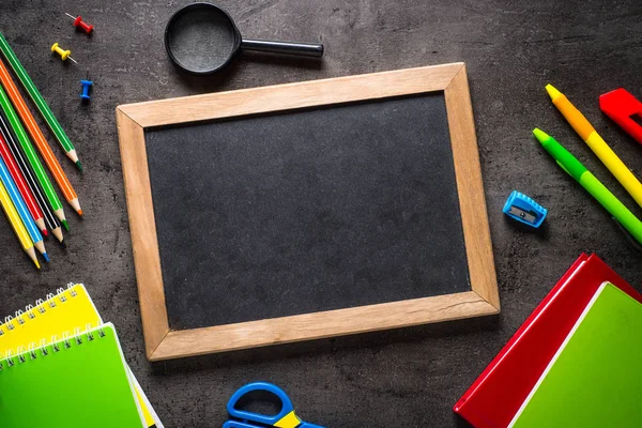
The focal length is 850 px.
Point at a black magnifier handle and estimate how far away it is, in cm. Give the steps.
Location: (284, 47)
Edge pixels: (241, 44), (322, 50)
Apparent size = √((322 - 241)² + (50 - 44)²) = 81 px
Physical size ≈ 5.6 cm
Depth = focal length · physical size / apparent size = 850 · 5.6 / 81 = 58.8 cm
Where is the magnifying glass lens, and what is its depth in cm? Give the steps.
Location: (201, 40)
Edge pixels: (168, 44), (233, 34)
Apparent size = √((233 - 168)² + (44 - 34)²) = 66 px
Physical size ≈ 4.6 cm
Depth = focal length · physical size / apparent size = 850 · 4.6 / 66 = 59.2 cm
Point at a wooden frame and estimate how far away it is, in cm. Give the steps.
Location: (318, 320)
Edge pixels: (132, 233), (482, 188)
Apparent size = √((482 - 132)² + (233 - 188)²) = 353 px
Physical size ≈ 24.1 cm
Depth = focal length · physical size / apparent size = 850 · 24.1 / 353 = 58.0 cm
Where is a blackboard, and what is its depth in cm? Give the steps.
Location: (308, 214)
Edge pixels: (135, 233), (482, 195)
Apparent size = √((482 - 135)² + (233 - 195)²) = 349 px
Physical size ≈ 23.9 cm
Depth = focal length · physical size / apparent size = 850 · 23.9 / 349 = 58.2 cm
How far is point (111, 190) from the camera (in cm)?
59.3
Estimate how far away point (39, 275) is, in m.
0.595
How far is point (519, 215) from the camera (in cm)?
58.1
